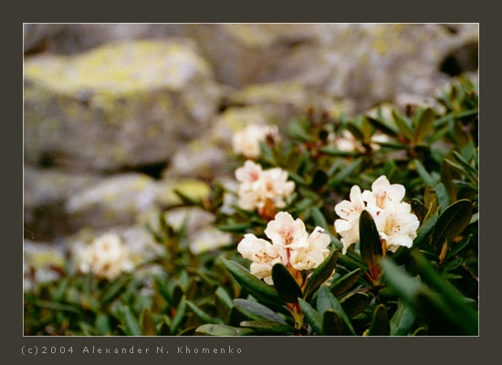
Question: which is nearer, the flower cluster located at (x=285, y=247) or the spot at pixel (x=72, y=239)
Answer: the flower cluster located at (x=285, y=247)

Question: Tell me the distance from the camera to the spot at pixel (x=255, y=88).
Answer: 6.3ft

Question: How far from the mossy rock located at (x=116, y=104) is the flower cluster located at (x=285, y=247)?
Answer: 3.7ft

Question: depth of the mossy rock located at (x=116, y=104)
Answer: 5.3ft

Question: Could you estimate how far the spot at pixel (x=78, y=77) is from the camera?
Answer: 5.3ft

Question: What distance separates the spot at pixel (x=181, y=58) from the camera?
Answer: 5.7ft

